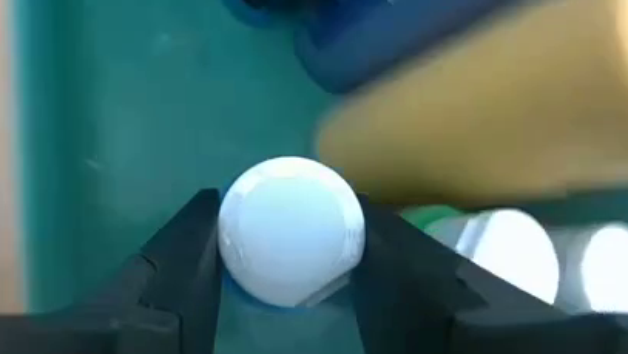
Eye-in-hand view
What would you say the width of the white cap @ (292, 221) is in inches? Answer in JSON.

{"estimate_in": 1.0}

